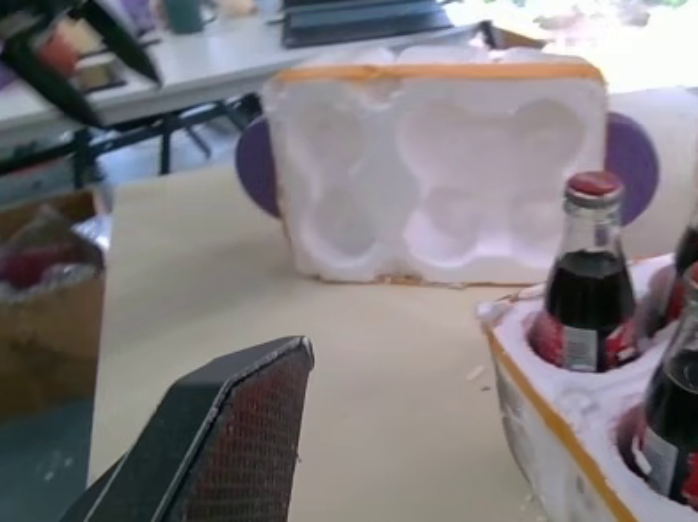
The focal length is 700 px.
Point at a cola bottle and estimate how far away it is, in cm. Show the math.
Pixel: (581, 332)
Endpoints: (583, 173), (583, 371)
Size in pixels = 371 - 173 = 198 px
True size ≈ 9.9 cm
Depth = focal length · true size / size in pixels = 700 · 9.9 / 198 = 35.0 cm
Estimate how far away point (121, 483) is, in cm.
6.4
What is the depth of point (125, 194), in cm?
79.8
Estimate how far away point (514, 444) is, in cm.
41.3
